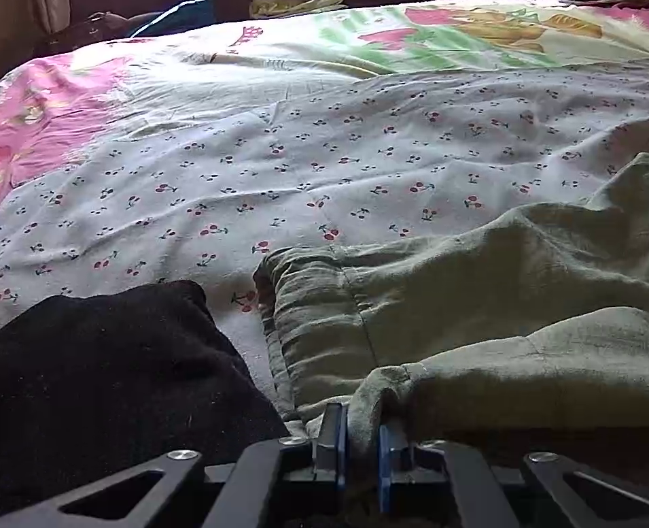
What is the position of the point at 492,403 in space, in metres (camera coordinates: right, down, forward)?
(0.057, 0.047, 0.161)

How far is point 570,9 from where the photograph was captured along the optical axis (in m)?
1.056

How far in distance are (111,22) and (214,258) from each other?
1704 mm

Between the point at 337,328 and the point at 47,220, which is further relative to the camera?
the point at 47,220

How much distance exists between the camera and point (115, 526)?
65 millimetres

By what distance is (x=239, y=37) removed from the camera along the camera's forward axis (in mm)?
896

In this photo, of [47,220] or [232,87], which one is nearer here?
[47,220]

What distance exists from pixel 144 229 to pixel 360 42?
0.559 meters

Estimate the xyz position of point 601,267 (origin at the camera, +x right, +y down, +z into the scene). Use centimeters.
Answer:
(16.5, 0.0, 27.2)

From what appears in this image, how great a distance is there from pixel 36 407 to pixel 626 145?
0.499 m

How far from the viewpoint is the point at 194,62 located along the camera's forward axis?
80.7cm

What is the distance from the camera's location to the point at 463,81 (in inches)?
21.56

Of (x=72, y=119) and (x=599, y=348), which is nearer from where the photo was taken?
(x=599, y=348)

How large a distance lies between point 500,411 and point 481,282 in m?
0.090

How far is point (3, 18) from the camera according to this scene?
61.70 inches

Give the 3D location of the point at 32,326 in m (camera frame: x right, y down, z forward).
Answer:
(-0.144, 0.028, 0.218)

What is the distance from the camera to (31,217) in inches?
15.53

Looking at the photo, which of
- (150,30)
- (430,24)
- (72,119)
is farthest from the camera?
(150,30)

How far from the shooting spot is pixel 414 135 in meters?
0.464

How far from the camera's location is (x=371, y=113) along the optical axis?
500 mm

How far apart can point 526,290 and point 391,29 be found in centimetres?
72.0

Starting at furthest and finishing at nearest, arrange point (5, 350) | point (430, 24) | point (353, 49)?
point (430, 24)
point (353, 49)
point (5, 350)

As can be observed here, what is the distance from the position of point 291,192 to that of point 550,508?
12.97 inches
